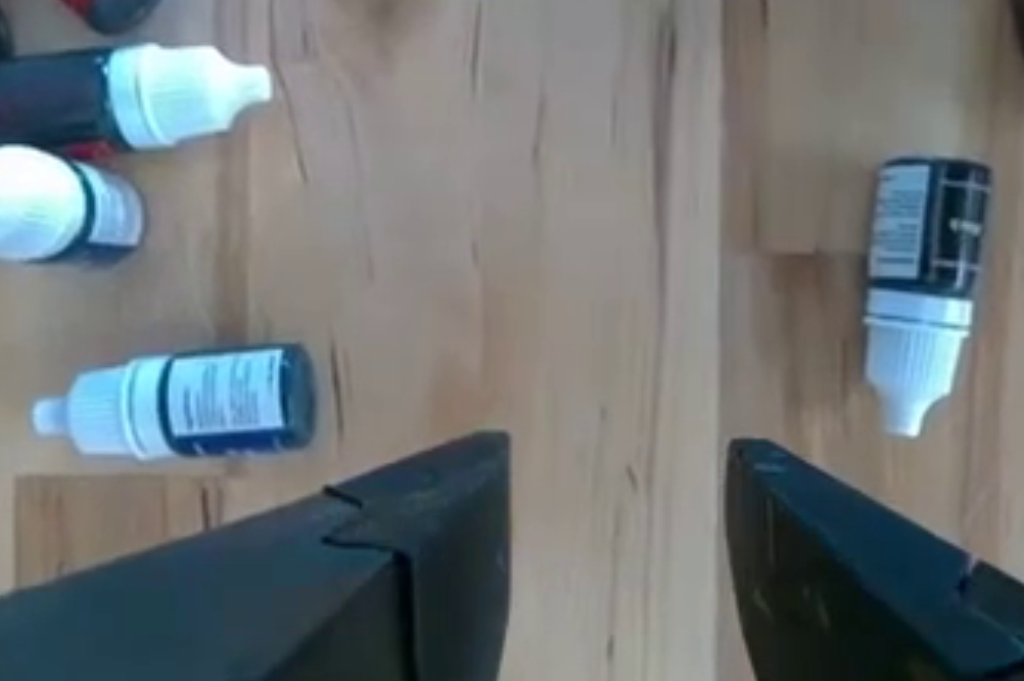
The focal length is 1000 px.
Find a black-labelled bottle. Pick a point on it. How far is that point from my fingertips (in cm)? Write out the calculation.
Where the fingertips would meet: at (630, 478), depth ≈ 10.9 cm
Black-labelled bottle: at (188, 406), depth ≈ 17.1 cm
Forward = object depth - fingertip depth = 17.1 - 10.9 = 6.2 cm
Right of the fingertips ≈ -7.0 cm
Down from the fingertips ≈ -0.2 cm
Distance = sqrt(forward^2 + right^2 + down^2) = sqrt(6.2^2 + (-7.0)^2 + (-0.2)^2) = 9.4 cm
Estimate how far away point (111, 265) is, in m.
0.185
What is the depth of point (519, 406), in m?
0.187
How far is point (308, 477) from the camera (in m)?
0.187
